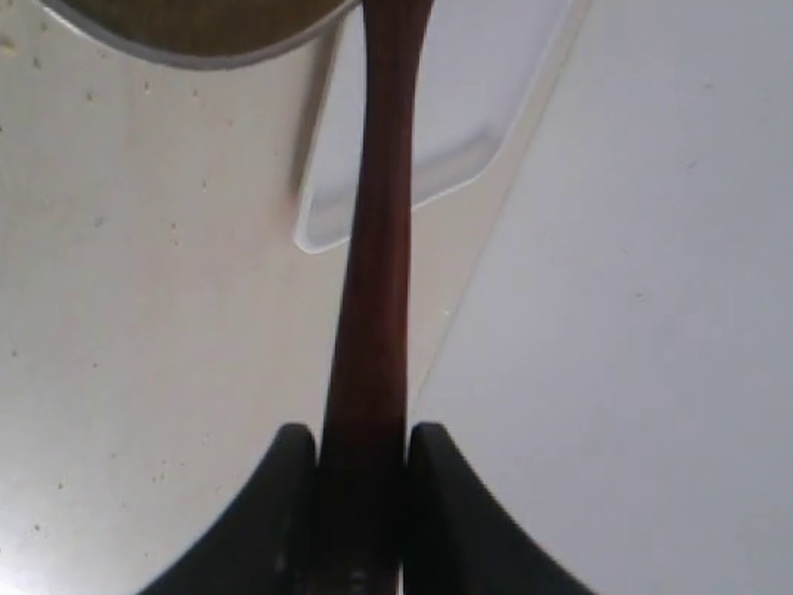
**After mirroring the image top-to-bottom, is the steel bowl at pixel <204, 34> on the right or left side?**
left

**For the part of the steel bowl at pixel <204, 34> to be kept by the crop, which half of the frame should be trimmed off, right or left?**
right

